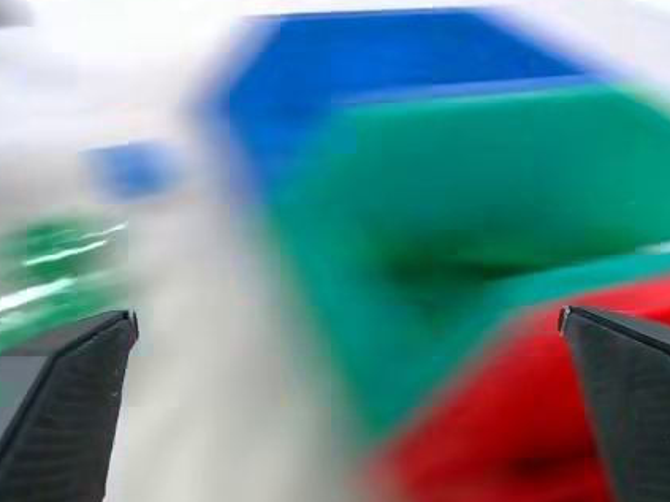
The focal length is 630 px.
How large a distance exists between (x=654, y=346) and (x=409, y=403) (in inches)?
4.05

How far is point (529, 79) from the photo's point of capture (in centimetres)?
32.9

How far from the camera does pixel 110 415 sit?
0.09m

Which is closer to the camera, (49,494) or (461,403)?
(49,494)

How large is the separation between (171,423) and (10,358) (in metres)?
0.15

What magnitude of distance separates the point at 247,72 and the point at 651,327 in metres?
0.28

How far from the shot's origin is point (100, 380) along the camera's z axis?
8.4cm

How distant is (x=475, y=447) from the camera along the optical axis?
0.531 feet

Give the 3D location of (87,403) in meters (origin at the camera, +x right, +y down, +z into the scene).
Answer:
(-0.032, 0.020, 0.079)

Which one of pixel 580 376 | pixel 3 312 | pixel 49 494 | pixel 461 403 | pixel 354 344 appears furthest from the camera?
pixel 3 312

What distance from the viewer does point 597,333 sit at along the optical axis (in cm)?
9.3

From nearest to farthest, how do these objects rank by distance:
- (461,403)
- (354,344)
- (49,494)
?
(49,494) → (461,403) → (354,344)

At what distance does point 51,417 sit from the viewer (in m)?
0.07

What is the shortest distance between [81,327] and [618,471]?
0.08 meters

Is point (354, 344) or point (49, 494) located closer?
point (49, 494)

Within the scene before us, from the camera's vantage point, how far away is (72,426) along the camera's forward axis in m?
0.07

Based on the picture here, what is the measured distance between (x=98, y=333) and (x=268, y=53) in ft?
0.90

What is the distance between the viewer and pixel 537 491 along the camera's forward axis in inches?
6.63

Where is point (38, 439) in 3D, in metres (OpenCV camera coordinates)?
(-0.032, 0.020, 0.065)

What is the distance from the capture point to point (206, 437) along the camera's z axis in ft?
0.68

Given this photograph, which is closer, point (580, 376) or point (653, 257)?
point (580, 376)

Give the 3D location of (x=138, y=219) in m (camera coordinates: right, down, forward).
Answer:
(-0.095, -0.015, 0.302)

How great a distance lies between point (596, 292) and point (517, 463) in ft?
0.17
